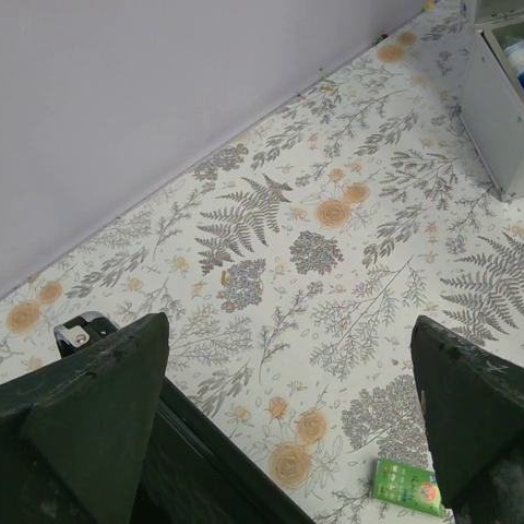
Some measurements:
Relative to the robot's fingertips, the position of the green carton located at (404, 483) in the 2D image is lower.
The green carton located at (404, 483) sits 0.329 metres from the gripper's fingertips.
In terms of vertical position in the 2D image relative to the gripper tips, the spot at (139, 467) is further down.
